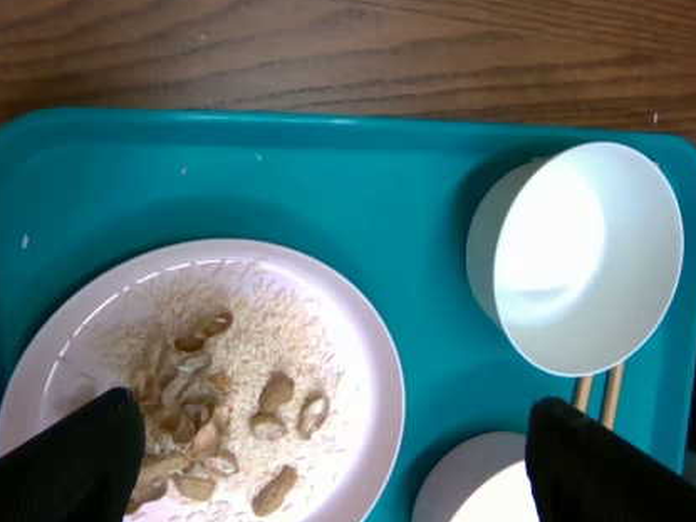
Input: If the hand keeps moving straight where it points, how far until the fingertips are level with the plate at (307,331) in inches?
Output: 5.8
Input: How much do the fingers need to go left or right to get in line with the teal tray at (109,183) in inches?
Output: 3.9 left
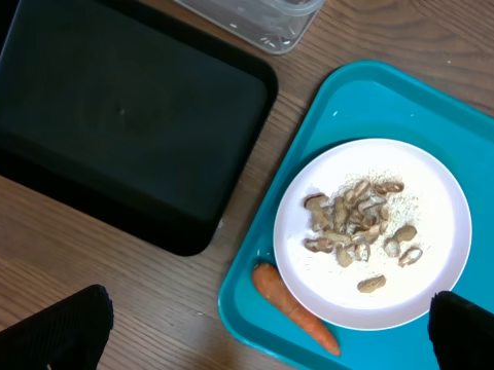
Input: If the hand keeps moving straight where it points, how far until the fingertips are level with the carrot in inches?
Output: 6.7
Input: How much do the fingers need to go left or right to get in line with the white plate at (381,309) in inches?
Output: 4.4 right
